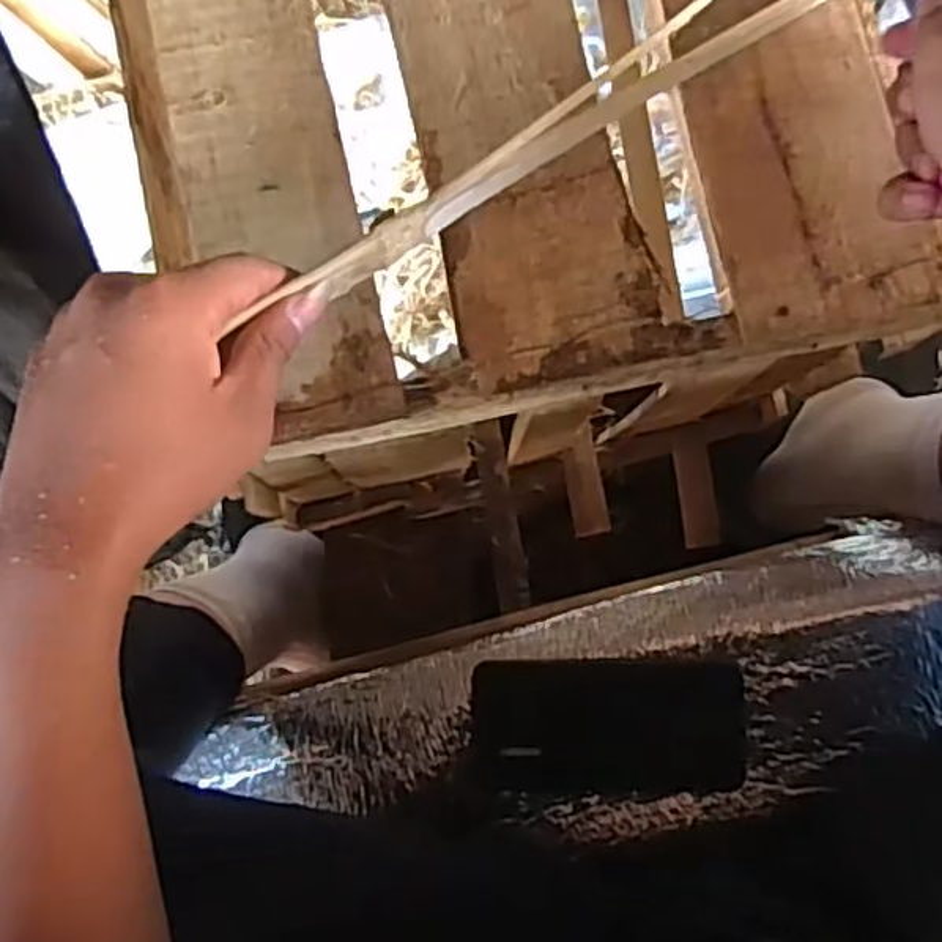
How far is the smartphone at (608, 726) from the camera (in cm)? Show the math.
Opposite edges: (472, 726), (746, 726)
Actual span across the line of sight ≈ 16.2 cm
Apparent span = 746 - 472 = 274 px
Focal length ≈ 950 px
Depth = focal length * actual span / apparent span = 950 * 16.2 / 274 = 56.2 cm
